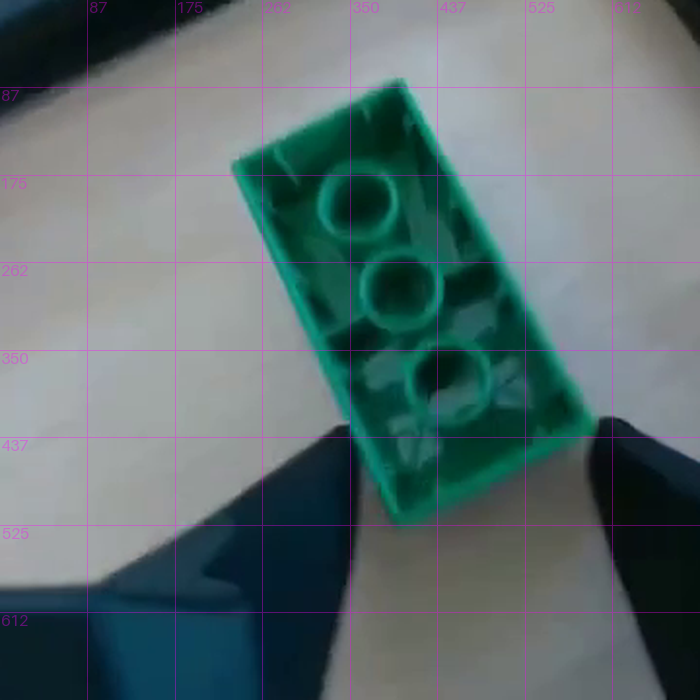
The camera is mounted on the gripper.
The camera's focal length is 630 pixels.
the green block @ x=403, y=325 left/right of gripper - left
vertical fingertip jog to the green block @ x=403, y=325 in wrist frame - 25mm up
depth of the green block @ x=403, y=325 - 95mm
